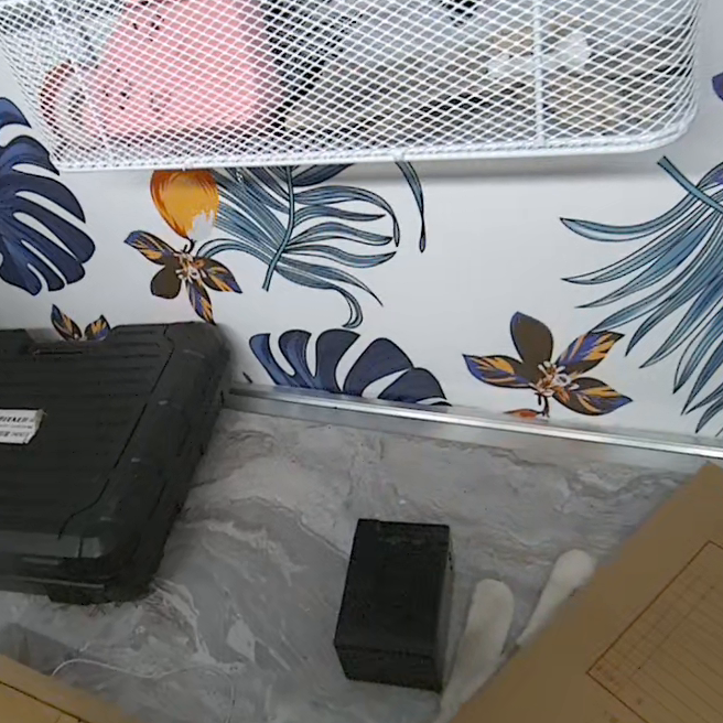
Hit the black case at (52, 514) from its right side, as seen in the image: would it move toward the picture's middle?
a. no
b. yes
a. no
Suppose a fan blew on the black case at (52, 514) from the side that faces away from the centre of the picture. Which way would it get pushed, right or left?
a. left
b. right
b. right
Is a small cleared corner of the counter enough for the black case at (52, 514) if it's enough for the small black box at (397, 592)?
a. no
b. yes
a. no
